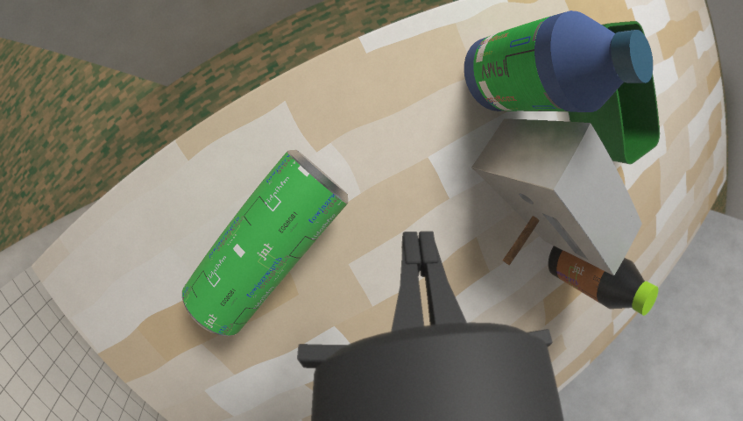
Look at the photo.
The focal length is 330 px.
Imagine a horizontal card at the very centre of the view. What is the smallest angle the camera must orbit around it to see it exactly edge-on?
Approx. 69°.
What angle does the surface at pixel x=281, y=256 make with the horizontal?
Approx. 23°.
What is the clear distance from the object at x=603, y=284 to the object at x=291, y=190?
Approx. 24.5 cm.
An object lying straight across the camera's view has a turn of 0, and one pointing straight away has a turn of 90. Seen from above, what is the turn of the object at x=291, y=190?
Approx. 47°.
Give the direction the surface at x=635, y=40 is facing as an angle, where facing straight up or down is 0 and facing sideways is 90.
Approx. 0°.
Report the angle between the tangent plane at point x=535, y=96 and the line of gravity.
Approx. 0°.
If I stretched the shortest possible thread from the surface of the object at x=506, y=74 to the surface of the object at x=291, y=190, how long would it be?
Approx. 13.4 cm.
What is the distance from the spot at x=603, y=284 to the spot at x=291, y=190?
Approx. 28.8 cm.
